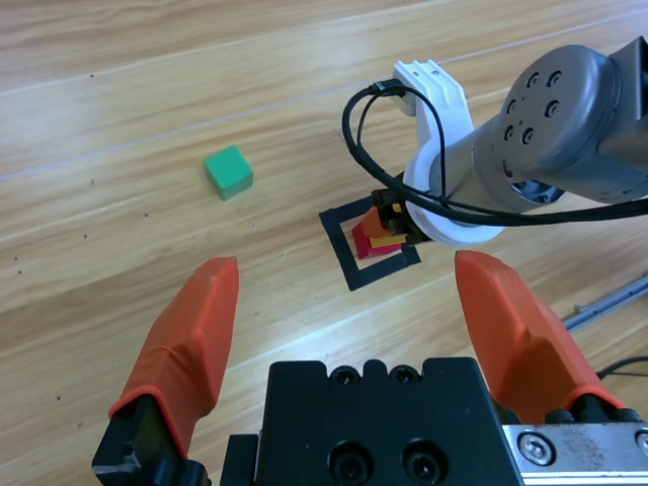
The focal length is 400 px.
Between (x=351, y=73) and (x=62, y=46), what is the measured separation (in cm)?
36.2

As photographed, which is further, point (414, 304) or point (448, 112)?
point (414, 304)

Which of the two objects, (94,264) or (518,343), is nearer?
(518,343)

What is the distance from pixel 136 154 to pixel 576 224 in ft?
1.96

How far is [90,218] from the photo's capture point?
17.36 inches

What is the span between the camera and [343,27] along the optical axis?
1.836 feet

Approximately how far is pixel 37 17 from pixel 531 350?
2.061 ft

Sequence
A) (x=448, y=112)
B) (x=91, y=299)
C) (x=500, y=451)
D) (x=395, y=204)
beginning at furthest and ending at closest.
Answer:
(x=91, y=299) > (x=395, y=204) > (x=448, y=112) > (x=500, y=451)

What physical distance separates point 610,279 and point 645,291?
2.06 inches

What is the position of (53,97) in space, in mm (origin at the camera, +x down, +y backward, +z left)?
(-174, -462, 316)

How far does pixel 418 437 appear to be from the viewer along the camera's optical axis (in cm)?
6.6

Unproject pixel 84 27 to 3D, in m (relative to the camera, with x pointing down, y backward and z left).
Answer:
(-0.270, -0.487, 0.295)

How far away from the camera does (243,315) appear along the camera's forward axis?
0.45 m

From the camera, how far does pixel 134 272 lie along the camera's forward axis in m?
0.44

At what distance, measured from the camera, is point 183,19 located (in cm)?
51.4

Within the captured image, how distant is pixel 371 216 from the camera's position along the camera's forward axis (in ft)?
1.37

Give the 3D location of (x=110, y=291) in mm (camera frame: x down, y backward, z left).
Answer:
(49, -429, 230)

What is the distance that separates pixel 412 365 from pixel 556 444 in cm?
42.7

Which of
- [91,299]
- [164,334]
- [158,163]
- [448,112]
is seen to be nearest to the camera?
[164,334]

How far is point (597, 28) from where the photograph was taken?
660 millimetres

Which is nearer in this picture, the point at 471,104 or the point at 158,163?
the point at 158,163

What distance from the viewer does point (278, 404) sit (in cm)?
7.3

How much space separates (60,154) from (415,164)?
398mm
